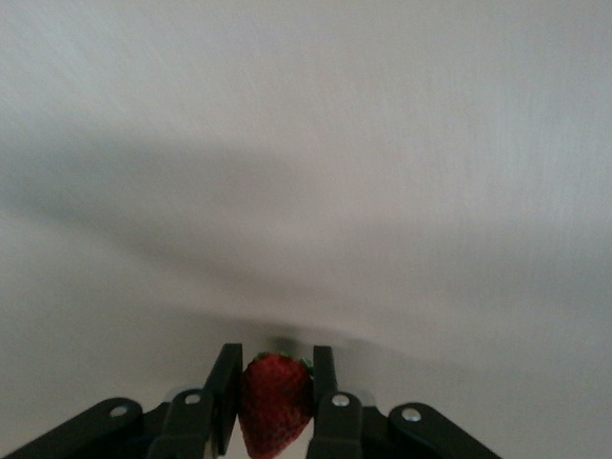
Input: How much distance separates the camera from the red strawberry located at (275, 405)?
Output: 13.8 centimeters
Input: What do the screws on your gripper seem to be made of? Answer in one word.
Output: Metal
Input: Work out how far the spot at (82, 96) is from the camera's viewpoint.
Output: 16.1 centimeters
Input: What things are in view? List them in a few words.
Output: A strawberry, black gripper jaws, pale surface
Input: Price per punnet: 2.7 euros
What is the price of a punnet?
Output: A punnet costs 2.7 euros.
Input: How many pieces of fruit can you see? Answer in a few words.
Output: Just one
